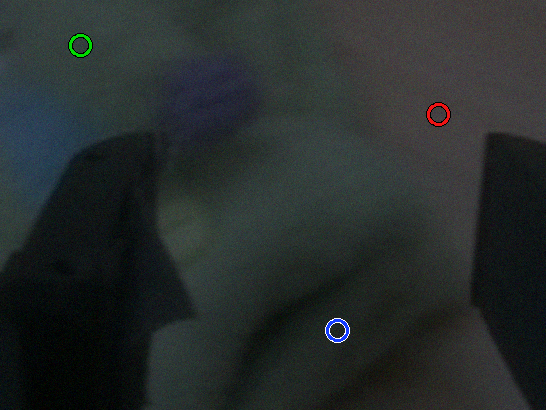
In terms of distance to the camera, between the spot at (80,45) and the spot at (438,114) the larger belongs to the spot at (438,114).
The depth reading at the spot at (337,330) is 0.14 m.
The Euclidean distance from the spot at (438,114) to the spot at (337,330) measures 0.05 m.
